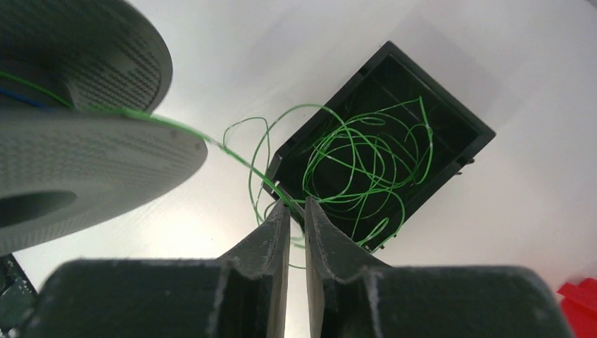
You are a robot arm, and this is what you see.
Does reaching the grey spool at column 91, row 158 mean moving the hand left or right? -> Left.
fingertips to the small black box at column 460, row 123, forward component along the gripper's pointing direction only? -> 10.7cm.
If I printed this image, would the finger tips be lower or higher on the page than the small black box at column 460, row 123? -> Lower.
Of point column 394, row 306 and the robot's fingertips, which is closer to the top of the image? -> The robot's fingertips.
